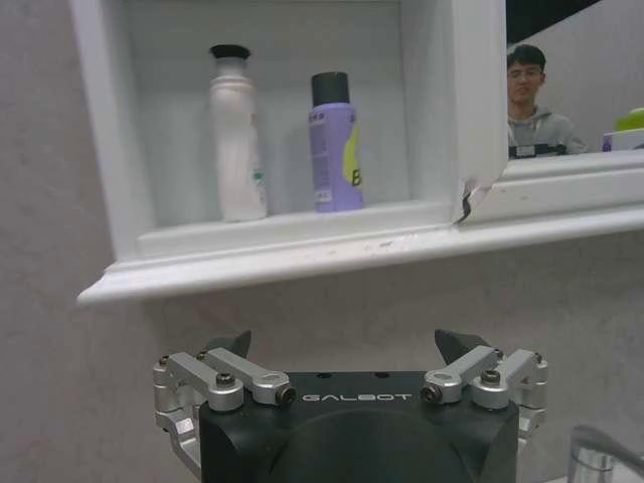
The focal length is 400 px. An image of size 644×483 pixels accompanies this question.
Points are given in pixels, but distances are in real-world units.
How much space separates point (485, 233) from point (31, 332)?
1.370 feet

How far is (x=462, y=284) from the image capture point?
45.6 centimetres

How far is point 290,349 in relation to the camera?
1.378ft

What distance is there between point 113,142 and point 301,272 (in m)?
0.16

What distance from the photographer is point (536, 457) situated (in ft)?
1.71

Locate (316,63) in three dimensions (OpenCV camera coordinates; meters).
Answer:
(-0.009, -0.177, 0.381)

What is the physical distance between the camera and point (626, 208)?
14.27 inches

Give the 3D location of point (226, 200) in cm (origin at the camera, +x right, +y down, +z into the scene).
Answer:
(-8.3, -3.8, 32.9)

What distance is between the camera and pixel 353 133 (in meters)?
0.34

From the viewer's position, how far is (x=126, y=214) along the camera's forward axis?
285mm

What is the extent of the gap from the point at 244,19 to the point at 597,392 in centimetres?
62.5

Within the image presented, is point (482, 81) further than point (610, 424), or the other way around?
point (610, 424)

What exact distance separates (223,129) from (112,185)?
3.83 inches

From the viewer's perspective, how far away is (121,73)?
29.8cm

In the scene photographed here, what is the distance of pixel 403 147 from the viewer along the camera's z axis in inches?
16.37

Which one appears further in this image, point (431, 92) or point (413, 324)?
point (413, 324)

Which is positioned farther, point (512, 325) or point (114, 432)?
point (512, 325)
